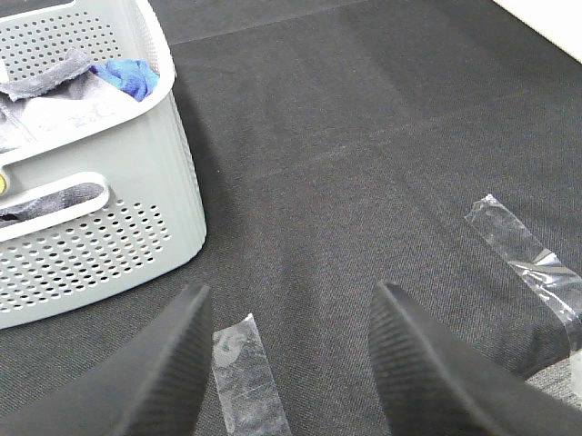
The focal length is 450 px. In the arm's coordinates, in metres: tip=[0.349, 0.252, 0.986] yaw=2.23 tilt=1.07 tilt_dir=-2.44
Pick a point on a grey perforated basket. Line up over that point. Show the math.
Grey perforated basket: pixel (118, 235)
Going straight down, the gripper lands: below the image
Error right in the image ≈ -0.147 m
Error up in the image ≈ 0.160 m
Image right, in the arm's axes = (cos(yaw), sin(yaw)) = (cos(2.23), sin(2.23)) = (-0.612, 0.790)
Image up, in the arm's axes = (-sin(yaw), cos(yaw)) = (-0.790, -0.612)
Move = error right · image right + error up · image up = -0.147 · (-0.612, 0.790) + 0.160 · (-0.790, -0.612) = (-0.036, -0.214) m
Target = tip + move = (0.349, 0.252) + (-0.036, -0.214) = (0.313, 0.038) m
Length of the move = √((-0.036)² + (-0.214)²) = 0.217 m
Lined up before moving (within 0.02 m)? 0.217 ≥ 0.02, so no
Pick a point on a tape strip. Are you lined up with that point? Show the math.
Tape strip: pixel (243, 372)
Going straight down, the gripper lands: below the image
Error right in the image ≈ -0.050 m
Error up in the image ≈ 0.077 m
Image right, in the arm's axes = (cos(yaw), sin(yaw)) = (cos(2.23), sin(2.23)) = (-0.612, 0.790)
Image up, in the arm's axes = (-sin(yaw), cos(yaw)) = (-0.790, -0.612)
Move = error right · image right + error up · image up = -0.050 · (-0.612, 0.790) + 0.077 · (-0.790, -0.612) = (-0.030, -0.087) m
Target = tip + move = (0.349, 0.252) + (-0.030, -0.087) = (0.319, 0.165) m
Length of the move = √((-0.030)² + (-0.087)²) = 0.092 m
Lined up (within 0.02 m)? 0.092 ≥ 0.02, so no
